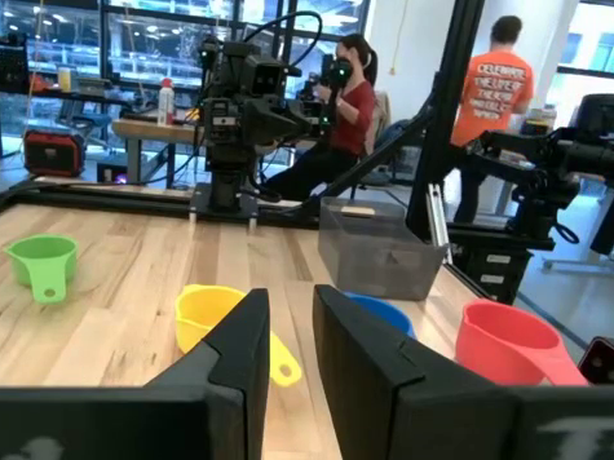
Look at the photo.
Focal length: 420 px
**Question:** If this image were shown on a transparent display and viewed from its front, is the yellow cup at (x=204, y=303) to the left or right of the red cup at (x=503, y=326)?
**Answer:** left

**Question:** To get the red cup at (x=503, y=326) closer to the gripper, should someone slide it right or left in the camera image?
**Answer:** left

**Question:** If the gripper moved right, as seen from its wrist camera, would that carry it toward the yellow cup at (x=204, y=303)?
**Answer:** no

